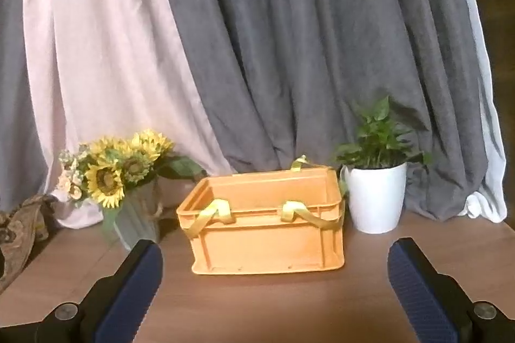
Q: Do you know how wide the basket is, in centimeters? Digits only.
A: 28.5
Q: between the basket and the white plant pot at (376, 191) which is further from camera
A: white plant pot
